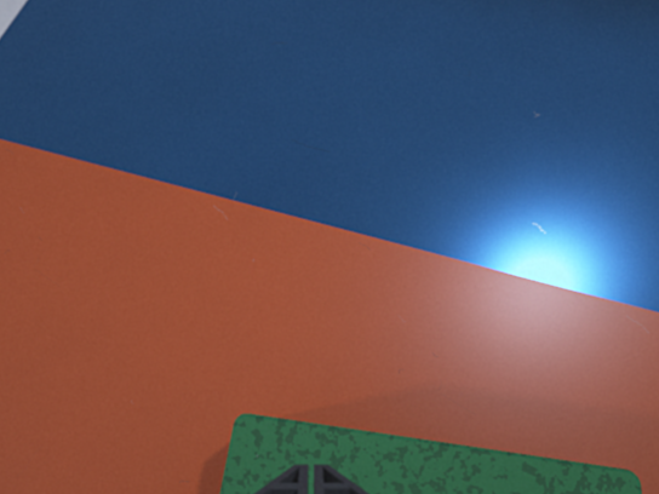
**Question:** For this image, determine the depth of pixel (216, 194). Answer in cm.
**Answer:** 21.2 centimeters

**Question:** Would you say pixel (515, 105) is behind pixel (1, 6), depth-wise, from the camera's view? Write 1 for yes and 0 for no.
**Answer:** 0

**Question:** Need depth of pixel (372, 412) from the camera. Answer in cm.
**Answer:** 17.5 centimeters

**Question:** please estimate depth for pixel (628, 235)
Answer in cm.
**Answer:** 19.9 centimeters

